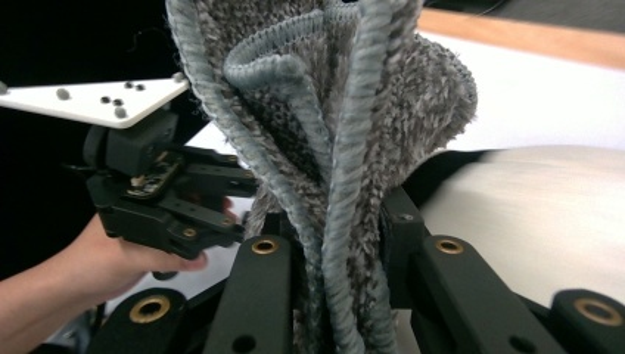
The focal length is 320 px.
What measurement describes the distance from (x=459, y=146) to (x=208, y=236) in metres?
0.227

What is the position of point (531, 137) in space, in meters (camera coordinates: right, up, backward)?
(0.183, 0.032, -0.265)

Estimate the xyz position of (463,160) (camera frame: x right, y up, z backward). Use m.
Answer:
(0.132, 0.014, -0.278)

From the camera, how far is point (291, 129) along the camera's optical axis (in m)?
0.078

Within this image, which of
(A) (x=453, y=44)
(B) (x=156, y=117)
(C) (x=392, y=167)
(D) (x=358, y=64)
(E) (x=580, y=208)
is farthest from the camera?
(A) (x=453, y=44)

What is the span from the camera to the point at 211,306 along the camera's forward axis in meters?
0.068

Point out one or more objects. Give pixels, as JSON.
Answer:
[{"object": "bunched grey knitted cloth", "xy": [332, 96]}]

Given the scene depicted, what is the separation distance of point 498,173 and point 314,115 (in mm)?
238

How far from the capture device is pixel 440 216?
0.253 m

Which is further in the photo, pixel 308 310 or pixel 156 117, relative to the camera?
pixel 156 117

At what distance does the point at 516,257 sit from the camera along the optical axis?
0.221 meters

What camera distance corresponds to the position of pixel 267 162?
75 millimetres

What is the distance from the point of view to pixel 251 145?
0.073 metres

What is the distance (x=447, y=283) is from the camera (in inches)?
2.35

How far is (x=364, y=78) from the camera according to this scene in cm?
6.4

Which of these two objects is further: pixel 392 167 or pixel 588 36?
pixel 588 36

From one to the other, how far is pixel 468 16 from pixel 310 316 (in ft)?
1.522

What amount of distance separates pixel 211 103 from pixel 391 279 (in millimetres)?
59
